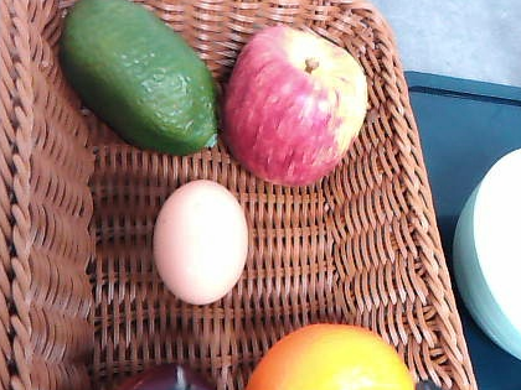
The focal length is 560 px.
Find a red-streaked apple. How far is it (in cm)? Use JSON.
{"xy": [293, 105], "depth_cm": 25.8}
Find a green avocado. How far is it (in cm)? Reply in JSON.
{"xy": [140, 76], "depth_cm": 25.4}
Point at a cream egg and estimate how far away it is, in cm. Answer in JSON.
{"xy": [202, 242], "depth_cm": 25.0}
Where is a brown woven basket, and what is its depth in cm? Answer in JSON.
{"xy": [46, 279], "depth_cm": 22.0}
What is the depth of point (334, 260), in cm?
31.8
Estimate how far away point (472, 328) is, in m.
0.354
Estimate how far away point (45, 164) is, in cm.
23.5
